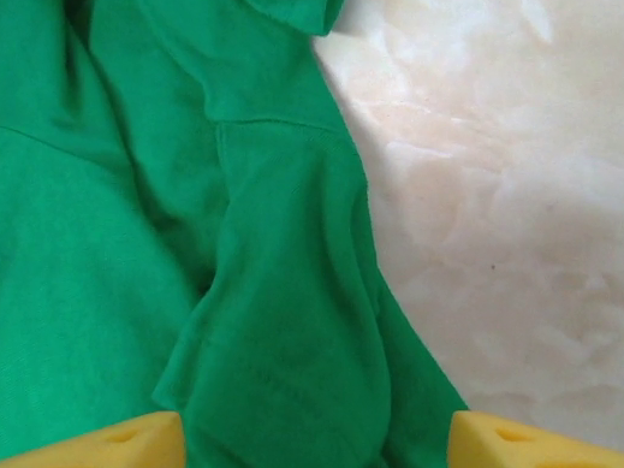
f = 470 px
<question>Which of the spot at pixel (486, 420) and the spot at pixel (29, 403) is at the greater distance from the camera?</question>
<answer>The spot at pixel (29, 403) is the farther one.</answer>
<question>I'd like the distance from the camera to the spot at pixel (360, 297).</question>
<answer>Its depth is about 12.9 cm.</answer>
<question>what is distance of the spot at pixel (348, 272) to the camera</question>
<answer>About 13.0 cm.</answer>
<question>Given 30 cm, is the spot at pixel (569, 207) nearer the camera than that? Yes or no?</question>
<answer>yes</answer>
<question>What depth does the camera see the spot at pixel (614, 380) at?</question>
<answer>The camera is 13.5 cm from the spot at pixel (614, 380).</answer>
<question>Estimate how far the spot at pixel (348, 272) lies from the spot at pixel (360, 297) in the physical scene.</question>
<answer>~0.8 cm</answer>
